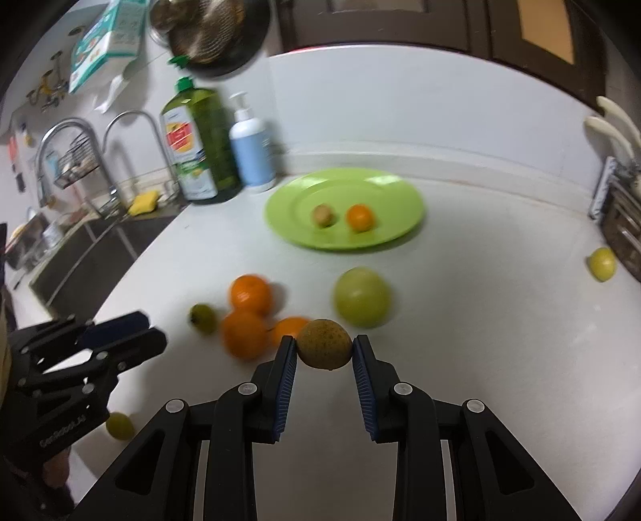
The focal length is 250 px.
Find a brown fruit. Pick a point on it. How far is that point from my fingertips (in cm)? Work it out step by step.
Where the fingertips would meet: pixel (326, 343), depth ≈ 12.9 cm
Brown fruit: pixel (323, 342), depth ≈ 11.1 cm
Forward = object depth − fingertip depth = 11.1 − 12.9 = -1.8 cm
Right of the fingertips ≈ -0.1 cm
Down from the fingertips ≈ -0.6 cm
Total distance = √(forward² + right² + down²) = √((-1.8)² + (-0.1)² + (-0.6)²) = 1.9 cm
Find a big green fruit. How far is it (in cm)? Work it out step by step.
Position in the image: (361, 295)
Opposite edges: (341, 276), (384, 319)
Size in pixels = √((384 − 341)² + (319 − 276)²) = 61 px
True size ≈ 4.9 cm
Distance from the camera = focal length × true size ÷ size in pixels = 250 × 4.9 ÷ 61 = 20.1 cm
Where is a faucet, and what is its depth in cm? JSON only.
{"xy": [116, 199], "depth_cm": 48.8}
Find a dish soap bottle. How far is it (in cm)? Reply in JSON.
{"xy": [194, 122], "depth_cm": 30.1}
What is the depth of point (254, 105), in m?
0.380
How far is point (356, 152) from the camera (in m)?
0.409
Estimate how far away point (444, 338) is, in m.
0.192
